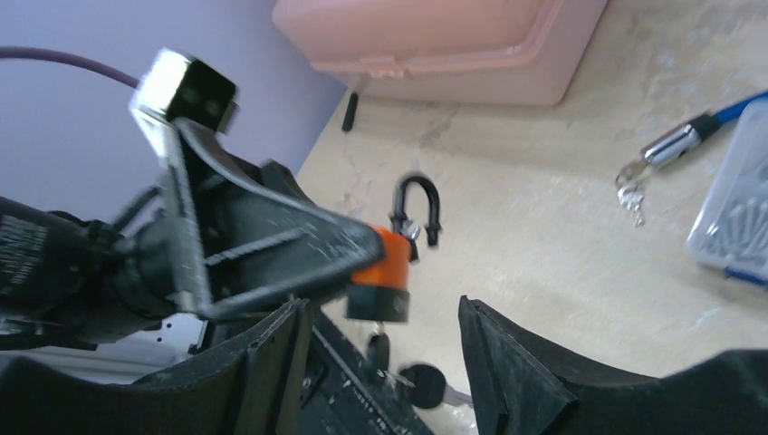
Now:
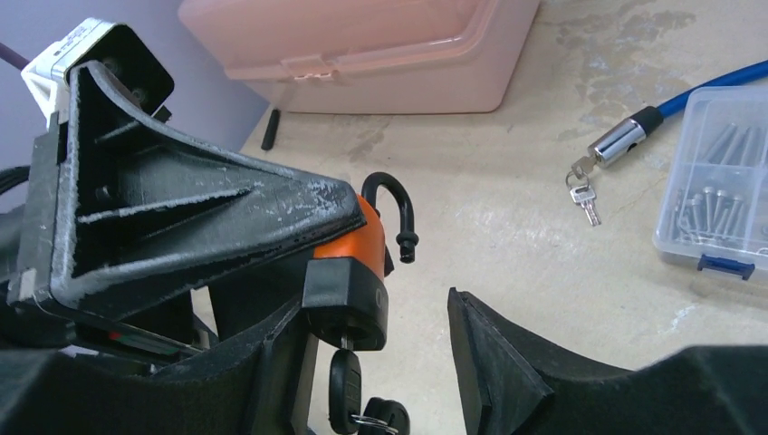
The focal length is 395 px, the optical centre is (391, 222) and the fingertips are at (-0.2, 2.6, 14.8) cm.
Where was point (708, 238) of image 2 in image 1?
[736, 252]
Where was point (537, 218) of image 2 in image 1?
[585, 215]
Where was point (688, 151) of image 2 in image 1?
[734, 165]
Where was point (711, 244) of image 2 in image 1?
[737, 257]
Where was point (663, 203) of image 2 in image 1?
[699, 214]
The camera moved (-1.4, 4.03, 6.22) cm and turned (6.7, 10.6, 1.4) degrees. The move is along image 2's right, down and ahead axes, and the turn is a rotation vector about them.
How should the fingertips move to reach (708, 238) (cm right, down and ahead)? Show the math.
Same point in image 1: (736, 252)
Lens distortion: small
With the camera's turn undone = (736, 252) rotated by (-6.7, -10.6, -1.4) degrees = (628, 286)
Parallax in x = 628 − 708 = -80 px
Pixels from centre = 628 − 391 = 237 px
Depth = (focal length × move right − pixels from centre × move ahead) ÷ parallax = (395 × (-1.4) − 237 × 6.22) ÷ (-80) = (-553 − 1474.14) ÷ (-80) = -2027.14 ÷ (-80) = 25.3 cm
Right of the camera ≈ 20.7 cm
Down from the camera ≈ 1.0 cm
Offset = (right, down, depth) − fingertips = (20.7, 1.0, 25.3) − (-0.2, 2.6, 14.8) = (20.9, -1.6, 10.5) cm
Would closing now pinch that exact spot? no
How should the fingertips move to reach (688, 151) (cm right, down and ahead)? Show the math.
Same point in image 1: (734, 165)
Lens distortion: small
With the camera's turn undone = (734, 165) rotated by (-6.7, -10.6, -1.4) degrees = (619, 209)
Parallax in x = 619 − 688 = -69 px
Pixels from centre = 619 − 391 = 228 px
Depth = (focal length × move right − pixels from centre × move ahead) ÷ parallax = (395 × (-1.4) − 228 × 6.22) ÷ (-69) = (-553 − 1418.16) ÷ (-69) = -1971.16 ÷ (-69) = 28.6 cm
Right of the camera ≈ 21.9 cm
Down from the camera ≈ -5.2 cm
Offset = (right, down, depth) − fingertips = (21.9, -5.2, 28.6) − (-0.2, 2.6, 14.8) = (22.1, -7.8, 13.8) cm
Would closing now pinch that exact spot? no
